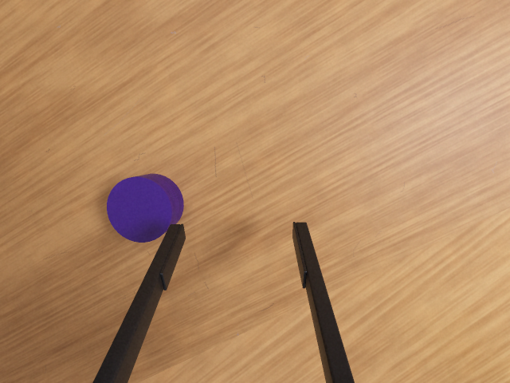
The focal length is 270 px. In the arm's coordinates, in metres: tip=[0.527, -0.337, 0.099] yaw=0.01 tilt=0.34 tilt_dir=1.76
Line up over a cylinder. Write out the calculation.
Cylinder: pixel (144, 206)
Going straight down, the gripper lands at: (246, 212)
Offset right in the picture: about -0.057 m
Offset up in the picture: about 0.009 m
Picture right, in the arm's axes = (cos(yaw), sin(yaw)) = (cos(0.01), sin(0.01)) = (1.000, 0.010)
Picture up, in the arm's axes = (-sin(yaw), cos(yaw)) = (-0.010, 1.000)
Move = offset right * picture right + offset up * picture up = -0.057 * (1.000, 0.010) + 0.009 * (-0.010, 1.000) = (-0.057, 0.008) m
New position = tip + move = (0.527, -0.337) + (-0.057, 0.008) = (0.470, -0.329) m
Distance to move = sqrt((-0.057)^2 + 0.008^2) = 0.058 m
Already lined up (within 0.02 m)? 0.058 >= 0.02, so no
